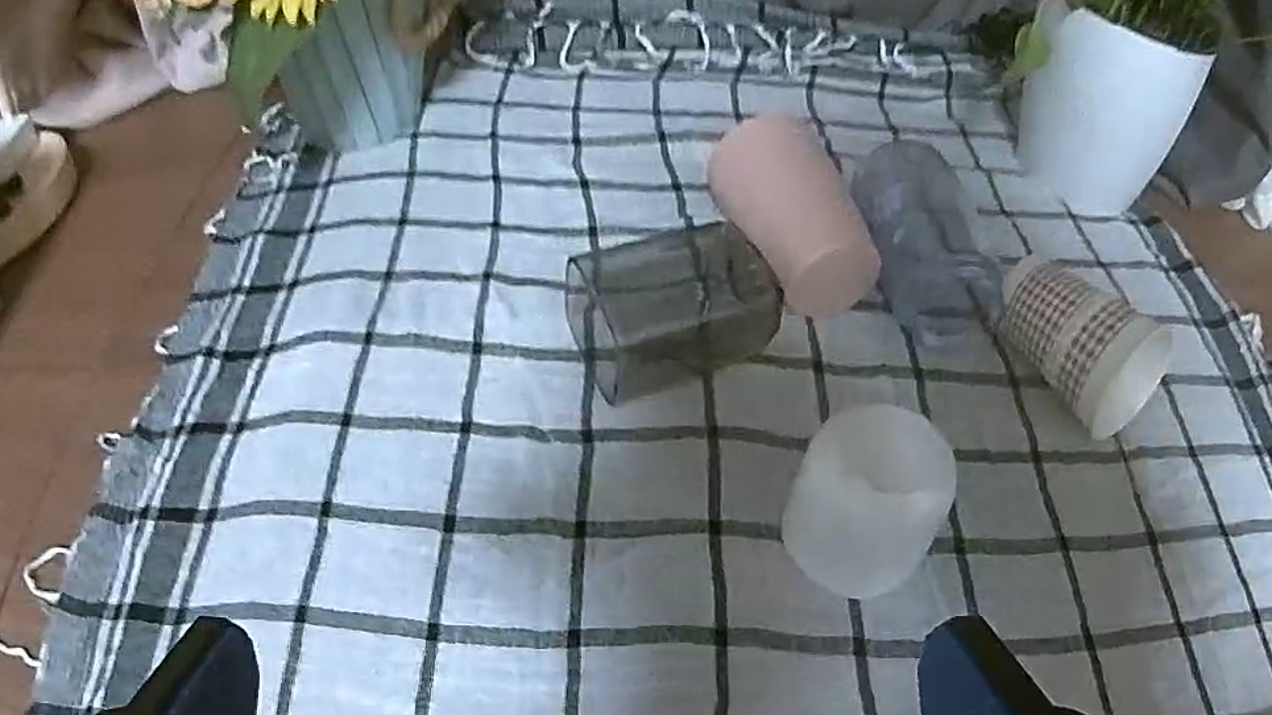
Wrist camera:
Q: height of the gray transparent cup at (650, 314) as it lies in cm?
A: 5.1
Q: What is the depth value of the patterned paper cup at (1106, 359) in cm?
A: 34.1
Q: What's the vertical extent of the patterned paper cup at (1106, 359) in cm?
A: 6.5
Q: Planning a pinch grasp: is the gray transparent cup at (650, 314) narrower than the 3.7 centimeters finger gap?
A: No
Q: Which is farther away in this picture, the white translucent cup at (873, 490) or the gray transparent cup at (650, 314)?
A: gray transparent cup
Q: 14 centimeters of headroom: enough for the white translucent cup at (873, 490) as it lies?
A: Yes
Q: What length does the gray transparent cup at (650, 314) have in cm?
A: 10.6
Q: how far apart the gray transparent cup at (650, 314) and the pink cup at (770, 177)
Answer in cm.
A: 11.3
